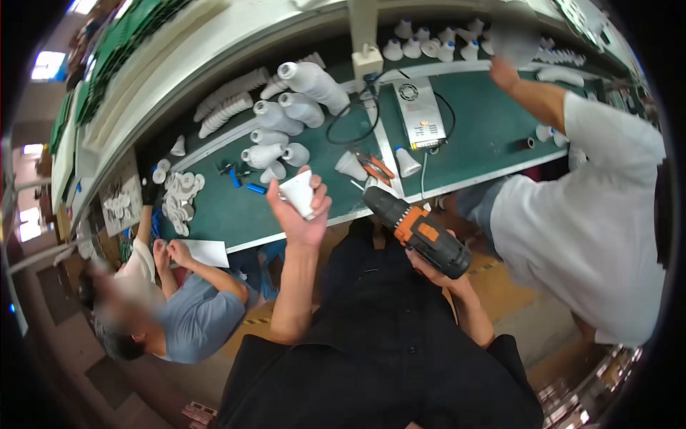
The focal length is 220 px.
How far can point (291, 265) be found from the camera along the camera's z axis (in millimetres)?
379

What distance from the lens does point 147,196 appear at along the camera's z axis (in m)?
0.699

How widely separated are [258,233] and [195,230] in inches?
12.53

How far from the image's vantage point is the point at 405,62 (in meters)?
0.599

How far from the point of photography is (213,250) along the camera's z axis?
76.5 cm

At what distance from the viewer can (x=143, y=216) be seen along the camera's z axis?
0.691 m

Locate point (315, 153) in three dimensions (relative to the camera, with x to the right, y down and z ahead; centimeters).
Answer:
(-7.5, -19.2, 68.1)

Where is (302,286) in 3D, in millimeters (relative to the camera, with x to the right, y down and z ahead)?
(-66, 133, 386)

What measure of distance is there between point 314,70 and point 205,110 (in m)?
0.562

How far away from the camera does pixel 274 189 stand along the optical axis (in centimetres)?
34.4

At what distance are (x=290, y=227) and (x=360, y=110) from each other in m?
0.468

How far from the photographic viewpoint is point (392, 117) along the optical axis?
2.044 ft

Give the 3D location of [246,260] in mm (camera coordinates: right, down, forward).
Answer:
(-440, 223, 974)

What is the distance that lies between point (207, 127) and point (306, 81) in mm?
537

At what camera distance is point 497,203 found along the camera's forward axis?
580 mm

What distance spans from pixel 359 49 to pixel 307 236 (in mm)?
388

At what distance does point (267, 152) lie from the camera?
539 millimetres

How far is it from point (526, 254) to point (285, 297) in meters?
0.628

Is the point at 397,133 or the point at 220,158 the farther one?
the point at 220,158
